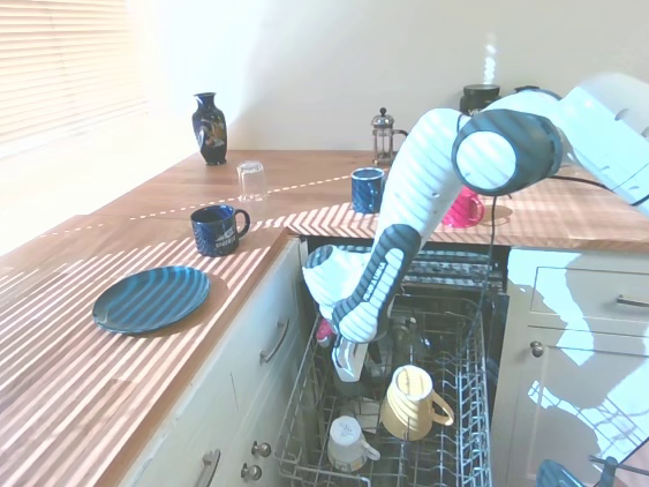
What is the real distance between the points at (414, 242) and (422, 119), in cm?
18.1
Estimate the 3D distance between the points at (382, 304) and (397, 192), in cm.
18.7
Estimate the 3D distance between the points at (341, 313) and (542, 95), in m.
0.448
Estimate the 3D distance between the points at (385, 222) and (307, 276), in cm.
23.7
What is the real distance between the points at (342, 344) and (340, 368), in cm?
4.6
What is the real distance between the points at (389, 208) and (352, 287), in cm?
18.1
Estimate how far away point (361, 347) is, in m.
0.953
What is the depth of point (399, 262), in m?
0.703
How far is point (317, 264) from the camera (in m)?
0.857
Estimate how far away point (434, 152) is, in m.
0.631
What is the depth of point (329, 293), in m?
0.873
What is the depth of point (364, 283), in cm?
73.6
